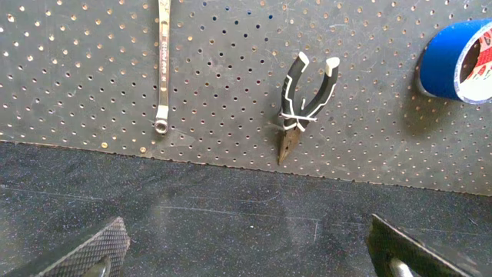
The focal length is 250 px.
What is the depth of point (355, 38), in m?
0.307
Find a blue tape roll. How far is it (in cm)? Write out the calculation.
Position in the image: (450, 45)
Opposite edges: (452, 98), (456, 23)
Span in pixels = √((456 − 452)² + (98 − 23)²) = 75 px
Physical span ≈ 9.1 cm
Depth = focal length × physical span / span in pixels = 250 × 9.1 / 75 = 30.3 cm
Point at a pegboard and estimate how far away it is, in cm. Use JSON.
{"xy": [392, 135], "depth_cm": 36.8}
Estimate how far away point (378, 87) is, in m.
0.335
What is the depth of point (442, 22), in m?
0.306
